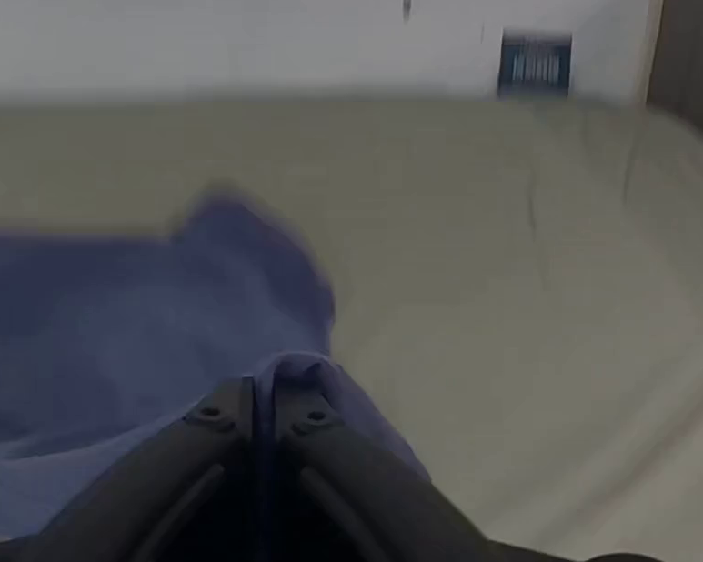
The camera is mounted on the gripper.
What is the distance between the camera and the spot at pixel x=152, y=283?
about 19 in
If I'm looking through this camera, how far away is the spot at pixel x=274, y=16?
about 38 in
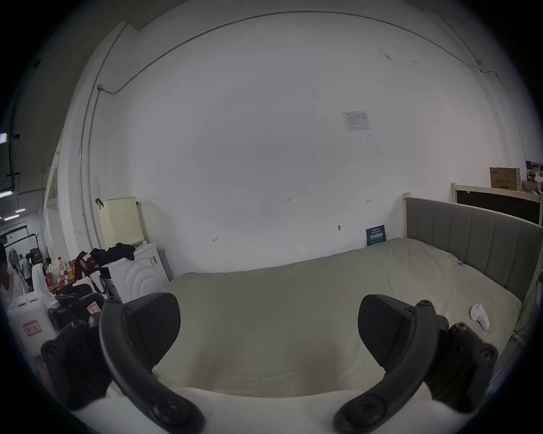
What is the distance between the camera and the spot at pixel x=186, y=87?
about 41 in
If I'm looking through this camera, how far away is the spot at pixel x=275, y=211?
about 46 in
